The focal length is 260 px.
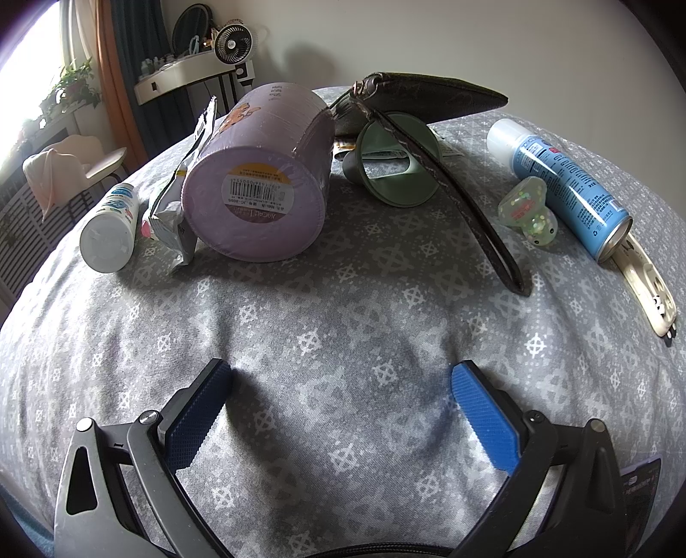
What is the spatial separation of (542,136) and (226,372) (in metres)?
0.598

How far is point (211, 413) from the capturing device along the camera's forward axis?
9.7 centimetres

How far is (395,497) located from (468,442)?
4.2cm

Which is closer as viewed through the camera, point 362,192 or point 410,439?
point 410,439

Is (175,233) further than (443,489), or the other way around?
(175,233)

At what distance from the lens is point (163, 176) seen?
0.890ft

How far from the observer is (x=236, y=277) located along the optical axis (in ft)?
0.538

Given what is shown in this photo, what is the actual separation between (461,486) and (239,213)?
178 mm

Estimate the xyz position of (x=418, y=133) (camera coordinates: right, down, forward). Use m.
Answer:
(0.060, -0.129, 0.183)

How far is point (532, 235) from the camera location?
165mm

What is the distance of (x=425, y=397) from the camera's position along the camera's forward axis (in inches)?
4.59

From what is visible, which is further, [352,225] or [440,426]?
[352,225]

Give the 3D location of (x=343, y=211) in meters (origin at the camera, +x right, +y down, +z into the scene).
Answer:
(-0.001, -0.061, 0.196)

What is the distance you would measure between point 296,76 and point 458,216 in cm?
148.0

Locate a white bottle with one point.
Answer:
(112, 227)

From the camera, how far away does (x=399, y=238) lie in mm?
176

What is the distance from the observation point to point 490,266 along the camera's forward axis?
0.513 feet

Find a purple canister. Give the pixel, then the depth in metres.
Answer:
[261,180], 0.116 metres

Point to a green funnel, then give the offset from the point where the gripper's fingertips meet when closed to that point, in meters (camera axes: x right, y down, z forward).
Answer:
(394,165), offset (0.048, -0.154, 0.097)

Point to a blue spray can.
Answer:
(561, 180)

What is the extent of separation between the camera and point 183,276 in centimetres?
16.7
